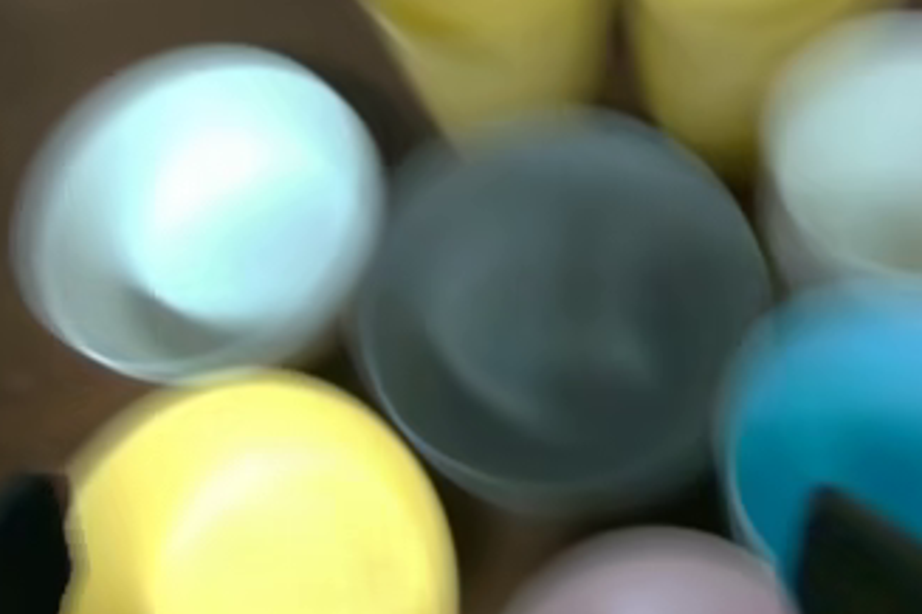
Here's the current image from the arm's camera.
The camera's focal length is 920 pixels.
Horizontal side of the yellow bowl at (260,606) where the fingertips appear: right
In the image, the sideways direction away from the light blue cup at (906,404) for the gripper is left.
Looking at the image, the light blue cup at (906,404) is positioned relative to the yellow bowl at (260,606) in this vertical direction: up.
